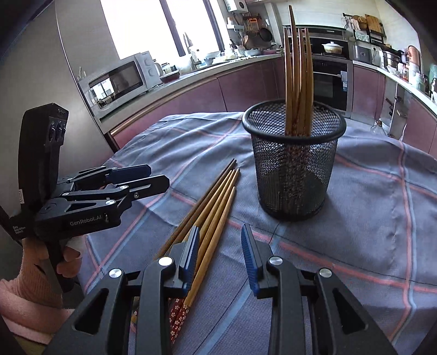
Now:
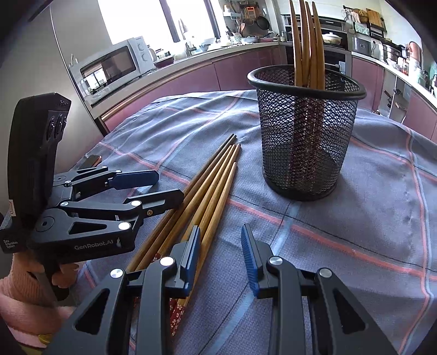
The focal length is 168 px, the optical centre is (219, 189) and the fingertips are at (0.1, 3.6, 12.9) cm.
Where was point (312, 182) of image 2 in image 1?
[298, 206]
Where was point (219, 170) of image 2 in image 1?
[220, 193]
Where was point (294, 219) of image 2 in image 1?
[281, 238]
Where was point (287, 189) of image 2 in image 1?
[277, 211]
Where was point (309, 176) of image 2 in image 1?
[295, 201]
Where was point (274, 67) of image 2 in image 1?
[267, 103]
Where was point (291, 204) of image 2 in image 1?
[280, 224]
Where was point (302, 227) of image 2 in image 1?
[288, 244]
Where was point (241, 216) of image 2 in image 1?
[237, 234]
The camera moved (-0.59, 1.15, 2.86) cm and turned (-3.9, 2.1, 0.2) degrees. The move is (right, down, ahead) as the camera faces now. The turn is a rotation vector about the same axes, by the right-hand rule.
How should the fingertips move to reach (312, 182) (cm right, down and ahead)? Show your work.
Same point in image 1: (298, 206)
Lens distortion: too large to triangulate
Estimated depth ≈ 11.7 cm
Right of the camera ≈ 7.3 cm
Down from the camera ≈ -0.6 cm
Offset = (right, down, depth) - fingertips = (7.3, -0.6, 11.7) - (0.1, 3.6, 12.9) = (7.2, -4.2, -1.2) cm
If I closed now, would that point be between the fingertips? no
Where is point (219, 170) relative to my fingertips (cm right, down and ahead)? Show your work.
Same point in image 1: (220, 193)
Lens distortion: small
Corrected for the turn = (220, 193) rotated by (3.9, -2.1, -0.2) degrees = (214, 182)
Parallax in y = 182 - 170 = 12 px
Pixels from centre = 182 - 189 = -7 px
Depth = (focal length * move down - pixels from centre * move ahead) / parallax = (168 * 1.15 - (-7) * 2.86) / 12 = (193.2 - (-20.02)) / 12 = 213.22 / 12 = 17.8 cm
Right of the camera = (x - centre x) * depth / focal length = (219 - 219) * 17.8 / 168 = 0.0 cm
Down from the camera = (y - centre y) * depth / focal length = (170 - 189) * 17.8 / 168 = -2.0 cm
Offset = (right, down, depth) - fingertips = (0.0, -2.0, 17.8) - (0.1, 3.6, 12.9) = (-0.1, -5.6, 4.9) cm
If I closed now, would that point be between the fingertips? no
